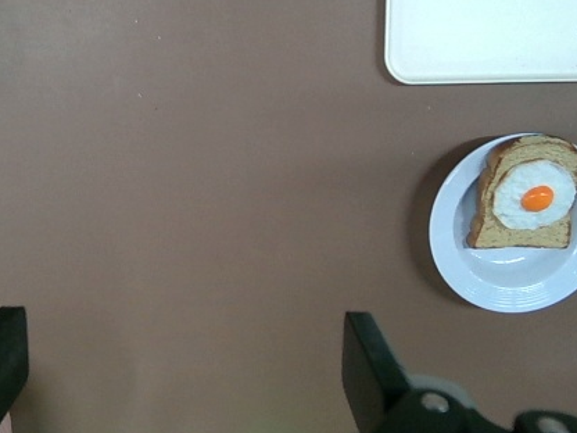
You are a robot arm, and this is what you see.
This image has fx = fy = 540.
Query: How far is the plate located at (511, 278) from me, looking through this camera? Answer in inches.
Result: 25.7in
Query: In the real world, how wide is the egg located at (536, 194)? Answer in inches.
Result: 3.6in
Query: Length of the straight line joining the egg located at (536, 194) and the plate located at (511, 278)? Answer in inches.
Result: 4.6in
